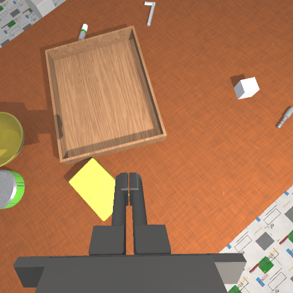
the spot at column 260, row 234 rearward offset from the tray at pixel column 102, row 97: 0.642 meters.
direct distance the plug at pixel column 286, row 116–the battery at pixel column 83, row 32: 0.538 meters.
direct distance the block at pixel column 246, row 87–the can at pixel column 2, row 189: 0.571 meters.
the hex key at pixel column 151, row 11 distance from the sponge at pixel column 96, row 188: 0.490 meters.
